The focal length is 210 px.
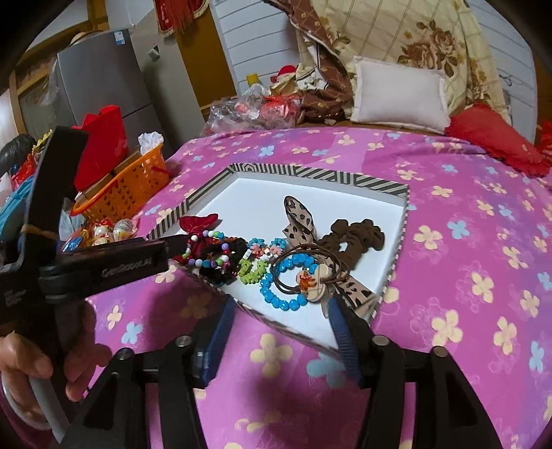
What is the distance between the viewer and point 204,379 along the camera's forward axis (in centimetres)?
6.5

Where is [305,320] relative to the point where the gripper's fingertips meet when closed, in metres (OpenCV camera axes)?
(0.025, 0.033, 0.059)

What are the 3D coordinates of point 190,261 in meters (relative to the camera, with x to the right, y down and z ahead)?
(-0.103, 0.020, 0.238)

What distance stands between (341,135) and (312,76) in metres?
0.508

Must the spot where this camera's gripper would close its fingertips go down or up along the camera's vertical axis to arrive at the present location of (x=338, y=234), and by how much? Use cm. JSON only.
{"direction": "up", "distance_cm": 4.8}

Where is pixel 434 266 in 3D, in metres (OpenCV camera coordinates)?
(0.174, 0.023, 0.190)

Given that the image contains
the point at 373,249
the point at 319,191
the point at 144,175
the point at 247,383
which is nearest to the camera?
the point at 247,383

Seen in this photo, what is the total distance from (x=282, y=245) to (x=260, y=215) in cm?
9.8

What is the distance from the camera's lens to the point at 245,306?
0.171m

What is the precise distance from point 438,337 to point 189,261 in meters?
0.278

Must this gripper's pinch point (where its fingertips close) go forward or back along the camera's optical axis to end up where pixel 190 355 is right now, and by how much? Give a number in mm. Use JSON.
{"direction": "back", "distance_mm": 56}

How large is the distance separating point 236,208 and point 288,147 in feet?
0.848

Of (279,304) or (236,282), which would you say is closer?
(279,304)

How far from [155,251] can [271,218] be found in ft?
0.678

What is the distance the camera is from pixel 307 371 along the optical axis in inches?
6.12

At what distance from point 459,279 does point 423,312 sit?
6.6 cm

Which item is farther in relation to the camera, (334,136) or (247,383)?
(334,136)

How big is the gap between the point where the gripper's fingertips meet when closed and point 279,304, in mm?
73

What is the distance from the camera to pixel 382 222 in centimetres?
25.1

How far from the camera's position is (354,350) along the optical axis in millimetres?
77

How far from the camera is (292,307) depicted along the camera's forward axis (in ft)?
0.642

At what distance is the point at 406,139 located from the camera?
420 millimetres

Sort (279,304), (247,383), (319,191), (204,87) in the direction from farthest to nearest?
1. (204,87)
2. (319,191)
3. (279,304)
4. (247,383)

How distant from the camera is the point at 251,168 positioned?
38.5cm

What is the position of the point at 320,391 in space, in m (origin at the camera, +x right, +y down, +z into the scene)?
(0.034, 0.118, 0.141)

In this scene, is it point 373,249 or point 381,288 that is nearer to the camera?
point 381,288

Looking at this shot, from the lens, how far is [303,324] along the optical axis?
0.187 metres
